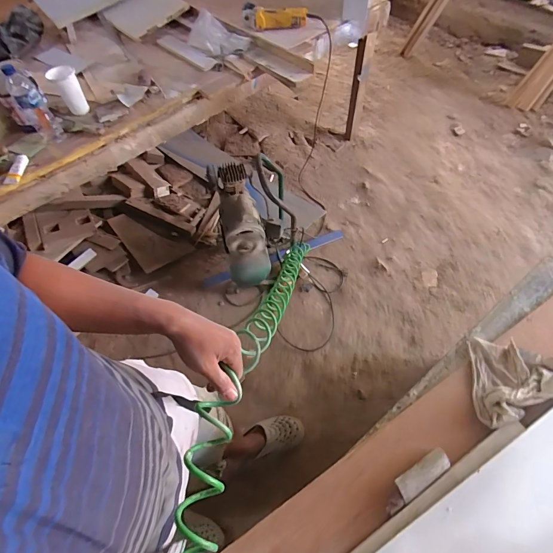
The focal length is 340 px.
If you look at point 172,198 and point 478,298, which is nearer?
point 478,298

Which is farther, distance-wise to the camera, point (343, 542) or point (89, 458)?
point (343, 542)

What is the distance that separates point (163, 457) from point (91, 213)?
5.409 feet

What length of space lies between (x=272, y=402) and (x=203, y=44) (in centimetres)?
144.3

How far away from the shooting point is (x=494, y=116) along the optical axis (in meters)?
2.132

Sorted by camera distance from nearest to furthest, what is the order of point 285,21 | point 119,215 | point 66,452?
1. point 66,452
2. point 285,21
3. point 119,215

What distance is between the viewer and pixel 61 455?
0.280m

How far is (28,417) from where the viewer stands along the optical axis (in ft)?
0.844

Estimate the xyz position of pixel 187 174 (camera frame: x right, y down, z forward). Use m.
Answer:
(-0.532, -0.611, 2.042)

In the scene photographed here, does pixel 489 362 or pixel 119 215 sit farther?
pixel 119 215

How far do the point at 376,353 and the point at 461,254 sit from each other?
0.702 m

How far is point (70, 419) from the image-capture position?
294mm

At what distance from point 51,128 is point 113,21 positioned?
0.676 m

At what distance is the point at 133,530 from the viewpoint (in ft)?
1.180

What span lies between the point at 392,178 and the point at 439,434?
1709 mm

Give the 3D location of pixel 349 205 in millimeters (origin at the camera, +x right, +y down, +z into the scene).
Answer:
(418, -412, 1975)

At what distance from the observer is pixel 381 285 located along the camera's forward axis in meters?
1.672

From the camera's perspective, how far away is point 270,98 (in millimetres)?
2163

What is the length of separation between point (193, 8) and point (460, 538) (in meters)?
1.822

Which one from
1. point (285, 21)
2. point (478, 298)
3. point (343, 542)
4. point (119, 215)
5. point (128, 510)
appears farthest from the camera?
point (119, 215)

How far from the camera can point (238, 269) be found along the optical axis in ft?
5.029

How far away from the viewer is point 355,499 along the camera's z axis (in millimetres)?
591

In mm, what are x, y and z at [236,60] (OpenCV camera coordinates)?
(-143, -777, 1232)
